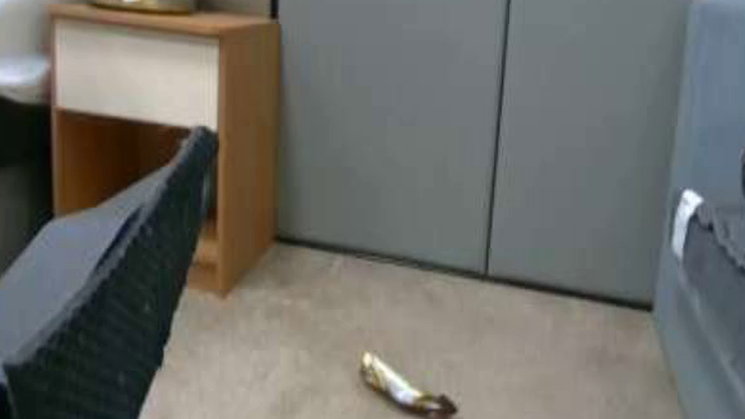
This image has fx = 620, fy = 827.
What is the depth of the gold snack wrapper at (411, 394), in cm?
103.7
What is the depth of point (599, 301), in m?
1.495
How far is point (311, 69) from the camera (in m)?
1.505
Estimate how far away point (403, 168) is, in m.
1.513
